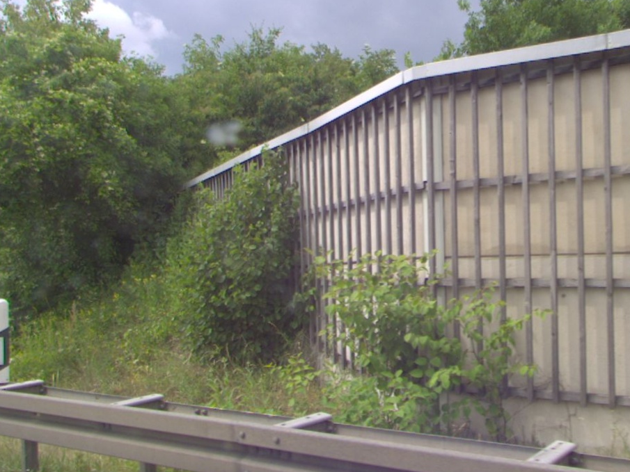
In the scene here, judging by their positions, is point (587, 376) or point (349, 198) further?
point (349, 198)

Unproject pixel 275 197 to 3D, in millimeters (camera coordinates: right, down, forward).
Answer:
(-434, -419, 7933)

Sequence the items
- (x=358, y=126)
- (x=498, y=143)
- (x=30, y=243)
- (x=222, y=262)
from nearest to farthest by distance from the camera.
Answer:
1. (x=498, y=143)
2. (x=358, y=126)
3. (x=222, y=262)
4. (x=30, y=243)

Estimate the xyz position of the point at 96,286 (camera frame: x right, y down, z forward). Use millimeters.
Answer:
(-3909, 890, 12847)

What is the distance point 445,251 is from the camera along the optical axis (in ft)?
17.8

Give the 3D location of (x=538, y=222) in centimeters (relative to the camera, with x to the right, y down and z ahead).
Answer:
(167, -10, 497)

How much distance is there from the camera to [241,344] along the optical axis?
7946 mm

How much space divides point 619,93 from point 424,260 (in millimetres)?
1935

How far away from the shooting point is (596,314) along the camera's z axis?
15.4ft

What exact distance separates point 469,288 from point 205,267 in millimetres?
3565

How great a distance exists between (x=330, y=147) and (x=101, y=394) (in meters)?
4.18

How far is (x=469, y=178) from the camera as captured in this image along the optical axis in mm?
5328

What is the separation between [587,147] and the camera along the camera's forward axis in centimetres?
476

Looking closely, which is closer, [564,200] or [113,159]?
[564,200]

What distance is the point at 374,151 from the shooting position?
641cm

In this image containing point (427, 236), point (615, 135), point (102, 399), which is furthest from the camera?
point (102, 399)

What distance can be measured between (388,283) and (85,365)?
213 inches

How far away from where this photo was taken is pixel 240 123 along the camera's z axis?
14.4m

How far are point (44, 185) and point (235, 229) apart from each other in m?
6.04

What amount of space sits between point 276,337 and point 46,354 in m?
4.14

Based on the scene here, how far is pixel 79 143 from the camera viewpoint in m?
11.6

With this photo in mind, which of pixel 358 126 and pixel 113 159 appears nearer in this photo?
pixel 358 126

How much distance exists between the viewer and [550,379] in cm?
486
